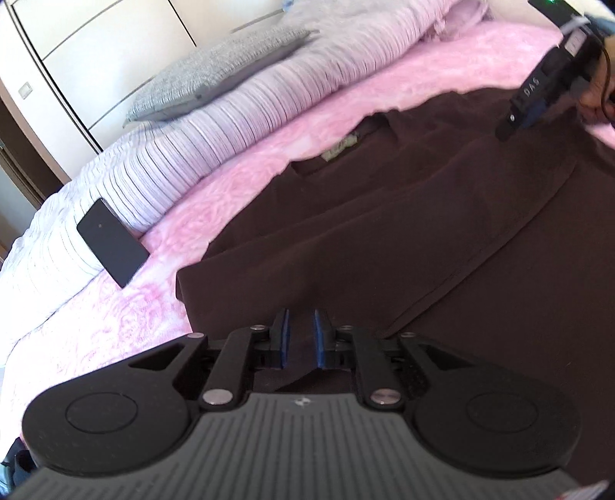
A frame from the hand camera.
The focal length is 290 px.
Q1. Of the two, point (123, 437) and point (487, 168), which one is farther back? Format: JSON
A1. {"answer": "point (487, 168)"}

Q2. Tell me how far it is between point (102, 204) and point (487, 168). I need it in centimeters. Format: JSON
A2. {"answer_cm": 55.2}

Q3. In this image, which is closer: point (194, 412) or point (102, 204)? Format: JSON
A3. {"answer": "point (194, 412)"}

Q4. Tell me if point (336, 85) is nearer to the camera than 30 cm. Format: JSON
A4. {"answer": false}

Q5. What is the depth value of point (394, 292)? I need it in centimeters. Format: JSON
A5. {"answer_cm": 20.6}

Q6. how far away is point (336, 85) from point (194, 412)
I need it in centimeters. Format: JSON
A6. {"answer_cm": 58.0}

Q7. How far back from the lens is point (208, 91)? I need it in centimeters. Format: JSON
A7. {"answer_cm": 45.1}

